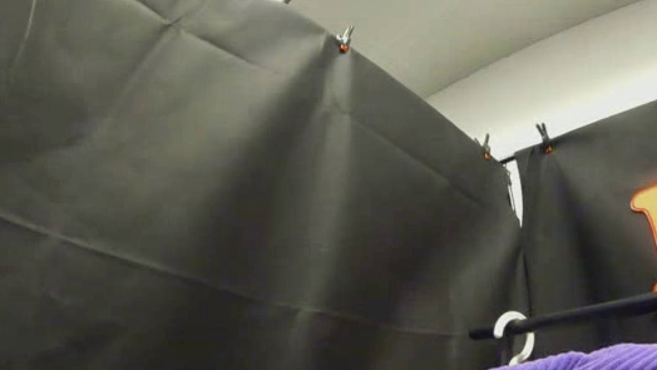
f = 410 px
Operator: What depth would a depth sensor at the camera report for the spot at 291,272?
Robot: 20.4 inches
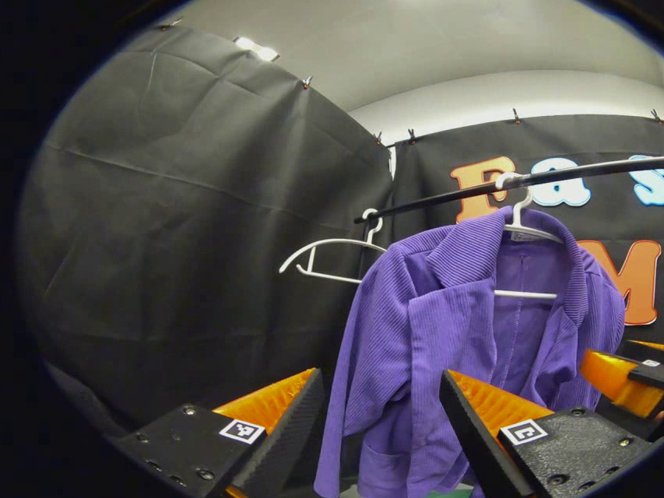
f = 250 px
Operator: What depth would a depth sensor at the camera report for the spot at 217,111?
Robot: 21.4 inches
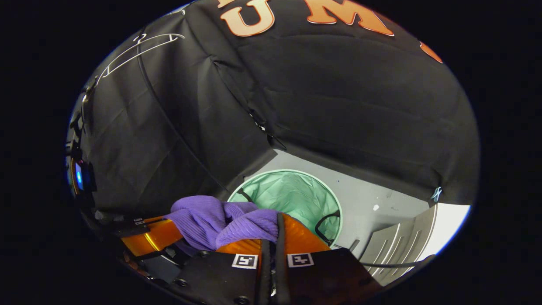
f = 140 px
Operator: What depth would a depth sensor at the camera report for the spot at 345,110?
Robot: 24.9 inches
